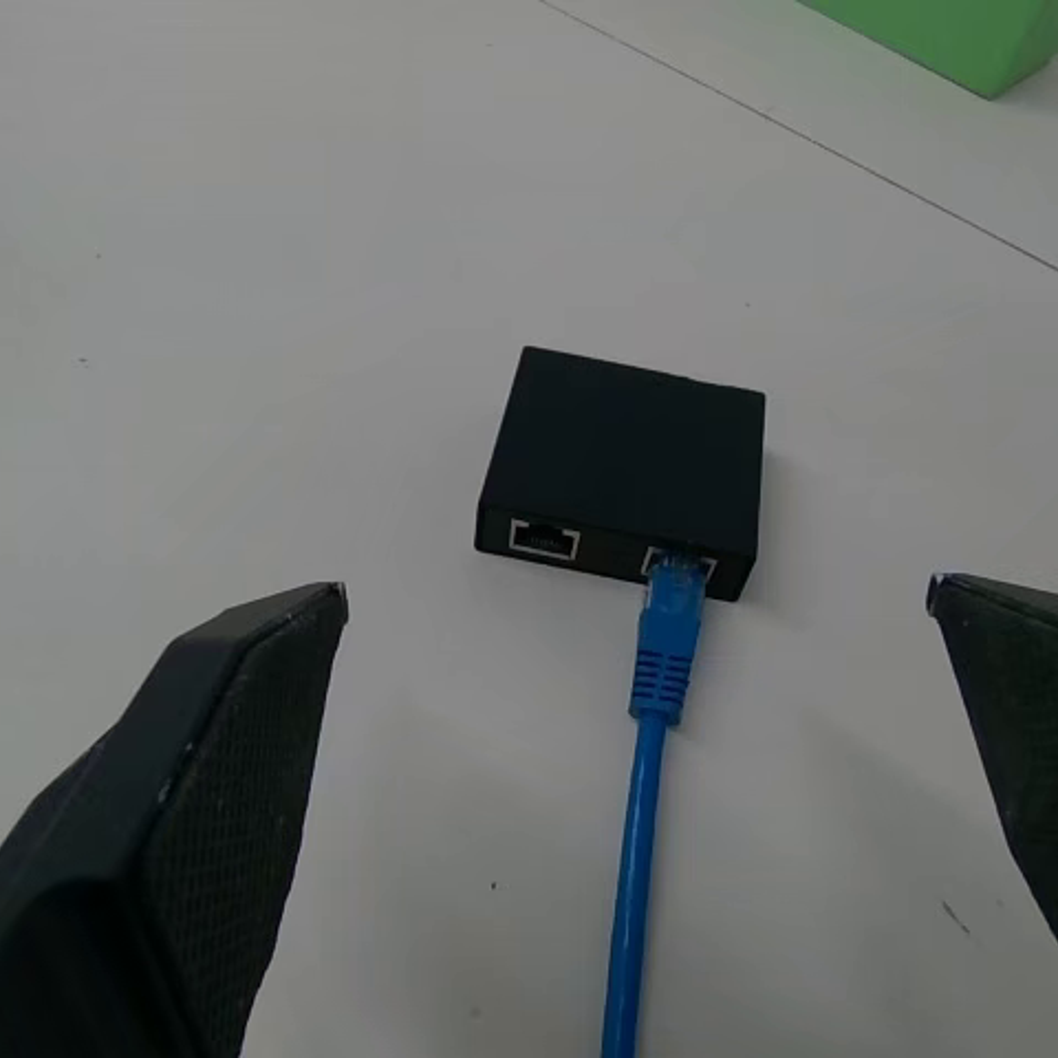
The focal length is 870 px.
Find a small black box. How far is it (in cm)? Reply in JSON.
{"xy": [620, 463], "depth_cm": 16.5}
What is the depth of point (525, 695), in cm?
15.4
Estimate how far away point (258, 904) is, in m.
0.07
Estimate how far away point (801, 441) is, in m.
0.20
